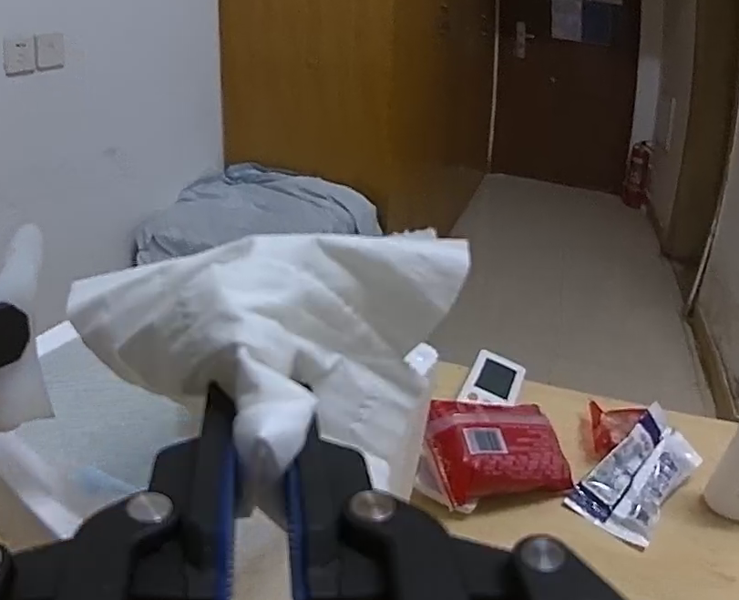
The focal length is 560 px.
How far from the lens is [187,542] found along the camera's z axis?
74 mm

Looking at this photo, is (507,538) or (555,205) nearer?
(507,538)

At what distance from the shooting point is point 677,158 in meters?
2.735

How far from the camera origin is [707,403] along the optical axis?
1.695 meters

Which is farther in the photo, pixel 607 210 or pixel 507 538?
pixel 607 210

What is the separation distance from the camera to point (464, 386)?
483mm

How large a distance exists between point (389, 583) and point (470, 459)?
0.972 ft

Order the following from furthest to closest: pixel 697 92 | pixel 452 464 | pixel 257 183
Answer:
1. pixel 697 92
2. pixel 257 183
3. pixel 452 464

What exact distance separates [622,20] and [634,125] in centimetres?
73.2

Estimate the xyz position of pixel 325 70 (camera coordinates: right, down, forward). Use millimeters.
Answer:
(-114, -685, 1574)

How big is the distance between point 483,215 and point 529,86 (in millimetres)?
1198

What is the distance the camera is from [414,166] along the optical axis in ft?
6.368

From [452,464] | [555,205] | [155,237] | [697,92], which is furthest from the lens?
[555,205]

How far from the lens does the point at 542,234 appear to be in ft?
9.891

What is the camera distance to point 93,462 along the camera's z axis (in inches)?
10.63

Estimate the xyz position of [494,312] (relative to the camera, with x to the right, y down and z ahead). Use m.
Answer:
(0.502, 0.055, 2.205)

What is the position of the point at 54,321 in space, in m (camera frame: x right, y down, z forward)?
(-0.785, 0.067, 1.245)

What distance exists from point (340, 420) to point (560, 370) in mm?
1896

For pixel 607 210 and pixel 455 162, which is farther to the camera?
pixel 607 210

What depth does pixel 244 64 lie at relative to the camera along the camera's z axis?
1642 mm

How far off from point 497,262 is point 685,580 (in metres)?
2.387

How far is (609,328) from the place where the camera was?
7.016 feet

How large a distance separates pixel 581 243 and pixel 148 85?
2393 mm
